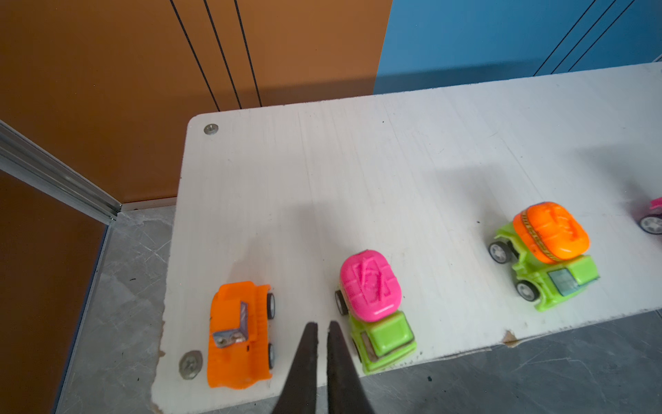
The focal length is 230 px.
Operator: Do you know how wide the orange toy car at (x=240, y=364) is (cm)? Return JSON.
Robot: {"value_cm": 2.8}
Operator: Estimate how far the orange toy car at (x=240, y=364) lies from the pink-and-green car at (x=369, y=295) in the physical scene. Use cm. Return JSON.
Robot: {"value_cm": 6.8}
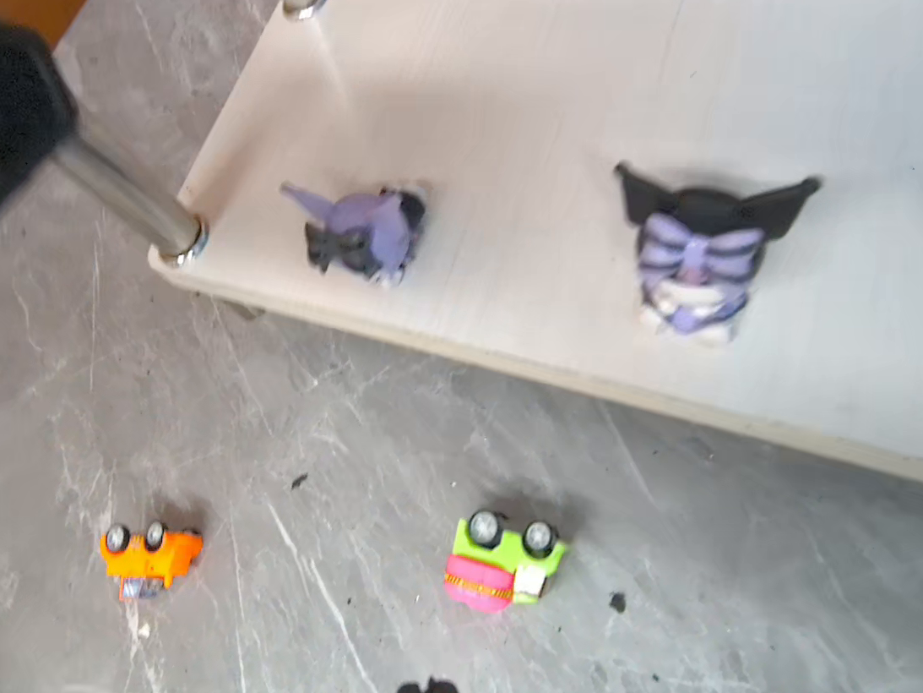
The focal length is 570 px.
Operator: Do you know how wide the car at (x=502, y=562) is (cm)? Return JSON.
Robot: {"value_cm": 4.1}
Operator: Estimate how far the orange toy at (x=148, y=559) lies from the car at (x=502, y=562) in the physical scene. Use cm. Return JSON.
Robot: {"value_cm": 18.2}
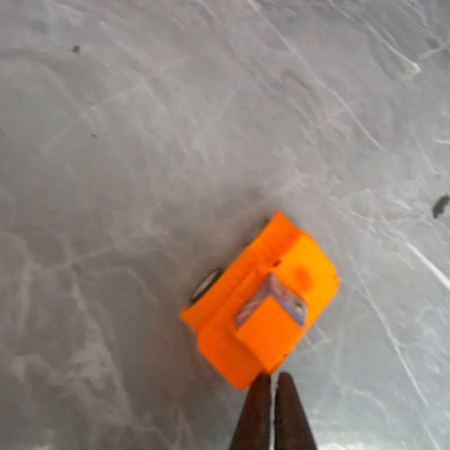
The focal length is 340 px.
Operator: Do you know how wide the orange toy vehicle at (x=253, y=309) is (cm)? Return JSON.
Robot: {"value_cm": 2.8}
